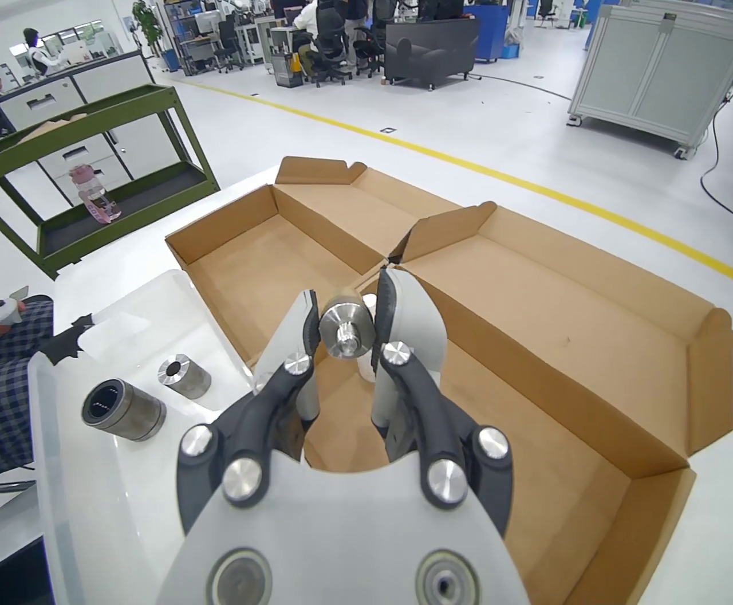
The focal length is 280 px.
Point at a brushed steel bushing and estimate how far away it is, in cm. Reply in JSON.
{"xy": [182, 376], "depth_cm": 30.3}
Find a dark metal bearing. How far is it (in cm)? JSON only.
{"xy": [122, 405], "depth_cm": 27.0}
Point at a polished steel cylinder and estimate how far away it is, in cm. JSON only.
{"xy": [342, 331], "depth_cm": 11.0}
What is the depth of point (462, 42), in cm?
279.0
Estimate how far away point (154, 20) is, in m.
4.27
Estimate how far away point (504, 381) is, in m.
0.30
